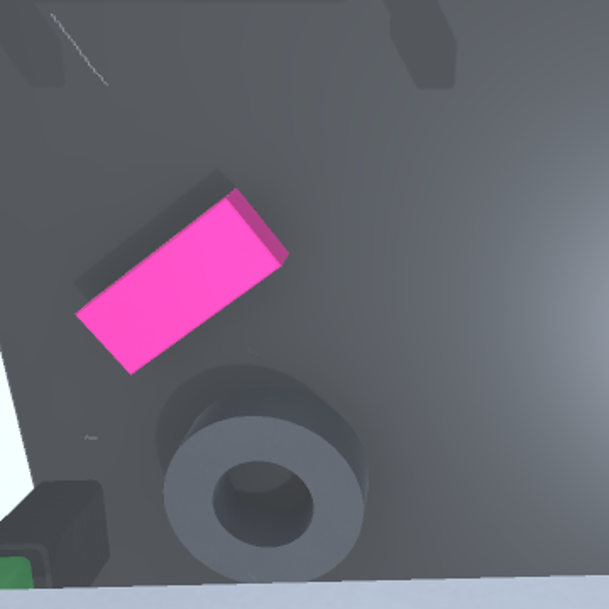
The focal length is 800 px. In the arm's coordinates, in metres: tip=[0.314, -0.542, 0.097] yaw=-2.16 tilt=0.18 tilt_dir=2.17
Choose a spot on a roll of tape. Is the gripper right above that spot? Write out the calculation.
Roll of tape: at (247, 526)
Going straight down, the gripper lands at: (425, 260)
Gap right in the picture ≈ -0.060 m
Gap up in the picture ≈ -0.087 m
Picture right, in the arm's axes = (cos(yaw), sin(yaw)) = (cos(-2.16), sin(-2.16)) = (-0.556, -0.831)
Picture up, in the arm's axes = (-sin(yaw), cos(yaw)) = (0.831, -0.556)
Move = gap right × picture right + gap up × picture up = -0.060 × (-0.556, -0.831) + (-0.087) × (0.831, -0.556) = (-0.039, 0.098) m
Target = tip + move = (0.314, -0.542) + (-0.039, 0.098) = (0.275, -0.444) m
Length of the move = √((-0.039)² + 0.098²) = 0.105 m
Lined up (within 0.02 m)? 0.105 ≥ 0.02, so no
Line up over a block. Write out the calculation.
Block: at (183, 283)
Going straight down, the gripper lands at: (425, 260)
Gap right in the picture ≈ -0.070 m
Gap up in the picture ≈ -0.002 m
Picture right, in the arm's axes = (cos(yaw), sin(yaw)) = (cos(-2.16), sin(-2.16)) = (-0.556, -0.831)
Picture up, in the arm's axes = (-sin(yaw), cos(yaw)) = (0.831, -0.556)
Move = gap right × picture right + gap up × picture up = -0.070 × (-0.556, -0.831) + (-0.002) × (0.831, -0.556) = (0.037, 0.059) m
Target = tip + move = (0.314, -0.542) + (0.037, 0.059) = (0.351, -0.483) m
Length of the move = √(0.037² + 0.059²) = 0.070 m
Lined up before moving (within 0.02 m)? 0.070 ≥ 0.02, so no
